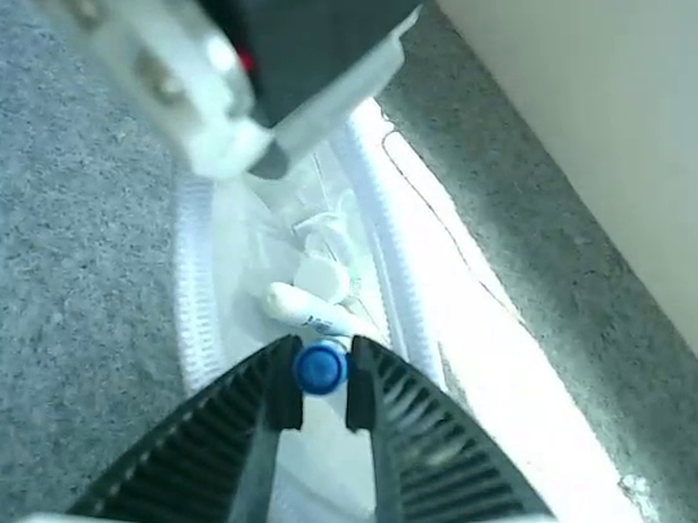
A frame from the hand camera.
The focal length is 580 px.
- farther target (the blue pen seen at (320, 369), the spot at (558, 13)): the spot at (558, 13)
